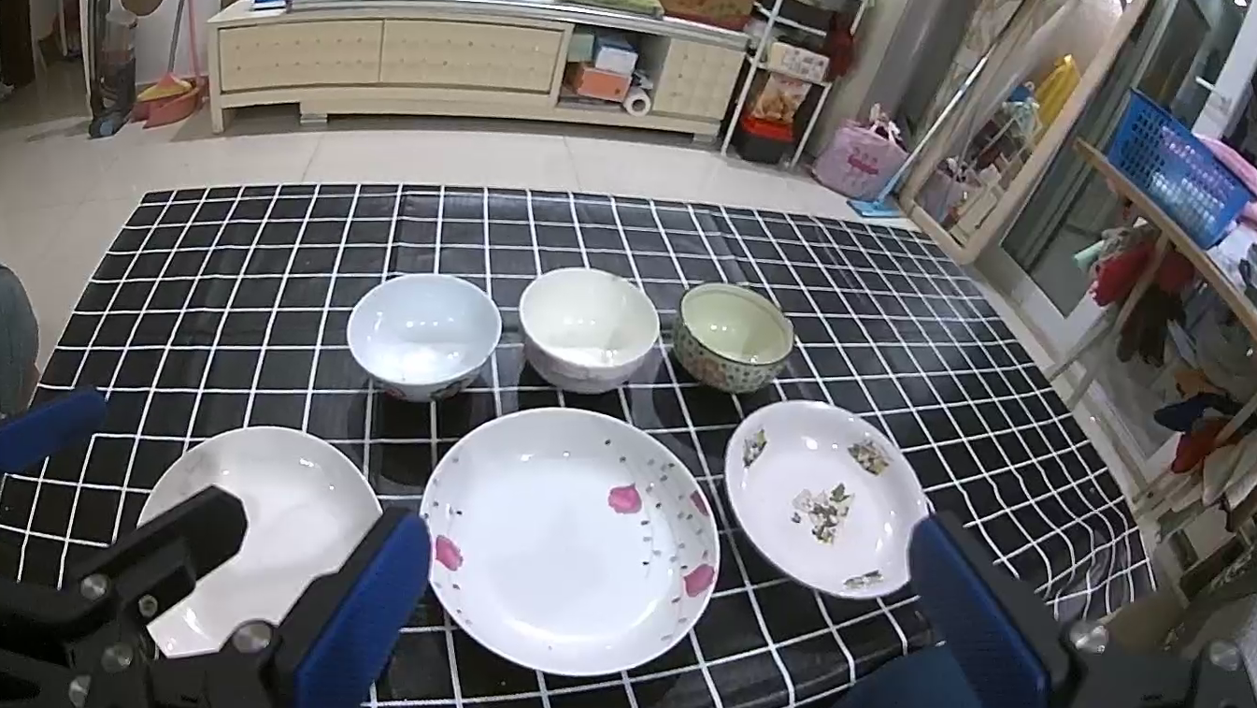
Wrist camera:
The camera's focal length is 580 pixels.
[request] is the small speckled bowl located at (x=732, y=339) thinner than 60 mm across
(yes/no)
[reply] No.
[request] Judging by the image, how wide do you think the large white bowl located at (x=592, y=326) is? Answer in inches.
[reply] Best guess: 4.1 in.
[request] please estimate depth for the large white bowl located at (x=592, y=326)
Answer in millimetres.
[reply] It's roughly 469 mm from the lens.
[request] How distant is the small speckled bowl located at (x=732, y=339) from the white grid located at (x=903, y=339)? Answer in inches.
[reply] About 10.5 in.
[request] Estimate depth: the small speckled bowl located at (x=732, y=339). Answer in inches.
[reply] Maybe 19.0 in.
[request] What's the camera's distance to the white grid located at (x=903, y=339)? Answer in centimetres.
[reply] Close to 63.5 cm.
